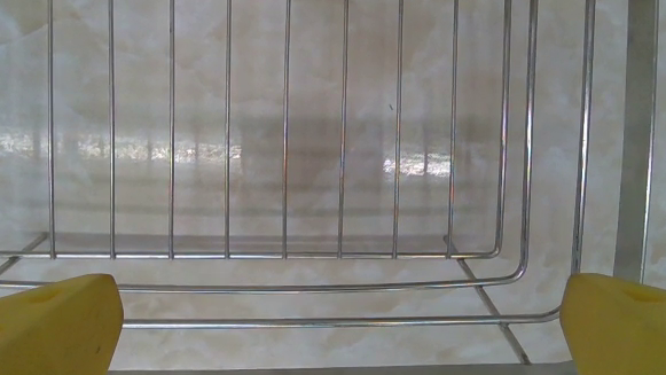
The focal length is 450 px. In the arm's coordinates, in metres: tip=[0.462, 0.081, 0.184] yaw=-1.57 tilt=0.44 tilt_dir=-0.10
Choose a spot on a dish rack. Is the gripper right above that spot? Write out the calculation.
Dish rack: at (641, 0)
Where the gripper would land: (326, 184)
Offset right in the picture ≈ 0.116 m
Offset up in the picture ≈ 0.081 m
Picture right, in the arm's axes = (cos(yaw), sin(yaw)) = (cos(-1.57), sin(-1.57)) = (0.001, -1.000)
Picture up, in the arm's axes = (-sin(yaw), cos(yaw)) = (1.000, 0.001)
Move = offset right × picture right + offset up × picture up = 0.116 × (0.001, -1.000) + 0.081 × (1.000, 0.001) = (0.081, -0.116) m
Target = tip + move = (0.462, 0.081) + (0.081, -0.116) = (0.543, -0.035) m
Length of the move = √(0.081² + (-0.116)²) = 0.141 m
Lined up (within 0.02 m)? 0.141 ≥ 0.02, so no
